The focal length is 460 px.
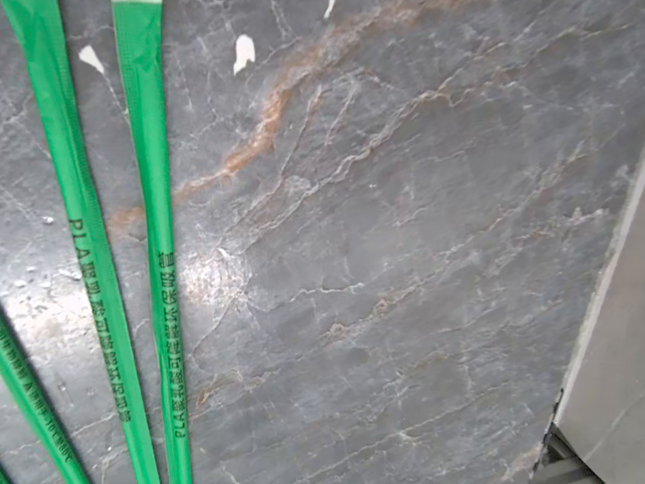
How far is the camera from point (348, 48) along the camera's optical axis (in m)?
0.169

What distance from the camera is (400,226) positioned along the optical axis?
0.683 ft

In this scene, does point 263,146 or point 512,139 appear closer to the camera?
point 263,146

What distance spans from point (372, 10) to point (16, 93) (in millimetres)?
118

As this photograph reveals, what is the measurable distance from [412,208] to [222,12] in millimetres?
105

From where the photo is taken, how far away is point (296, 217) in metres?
0.186

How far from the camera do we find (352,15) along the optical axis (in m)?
0.165

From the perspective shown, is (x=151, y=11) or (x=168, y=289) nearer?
(x=151, y=11)

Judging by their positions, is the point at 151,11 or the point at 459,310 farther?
the point at 459,310

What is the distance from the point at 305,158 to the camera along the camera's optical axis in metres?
0.178

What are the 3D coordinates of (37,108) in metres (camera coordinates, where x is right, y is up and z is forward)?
(-0.089, 0.039, 0.136)

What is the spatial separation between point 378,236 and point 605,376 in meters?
0.263

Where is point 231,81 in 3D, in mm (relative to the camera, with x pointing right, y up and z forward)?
(-32, 50, 157)

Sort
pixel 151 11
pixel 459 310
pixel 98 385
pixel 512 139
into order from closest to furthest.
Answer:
pixel 151 11 → pixel 98 385 → pixel 512 139 → pixel 459 310

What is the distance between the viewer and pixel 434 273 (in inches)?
8.94

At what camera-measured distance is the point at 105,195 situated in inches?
6.03

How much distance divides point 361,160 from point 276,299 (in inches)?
2.52

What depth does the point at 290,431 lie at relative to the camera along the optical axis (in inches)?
9.25

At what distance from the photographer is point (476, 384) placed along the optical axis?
0.274 m

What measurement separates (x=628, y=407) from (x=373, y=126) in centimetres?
30.1

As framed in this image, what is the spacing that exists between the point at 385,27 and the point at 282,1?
0.125ft

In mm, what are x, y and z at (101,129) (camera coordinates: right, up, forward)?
(-73, 34, 145)

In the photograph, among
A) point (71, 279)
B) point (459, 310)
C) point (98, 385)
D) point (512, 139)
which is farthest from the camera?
point (459, 310)
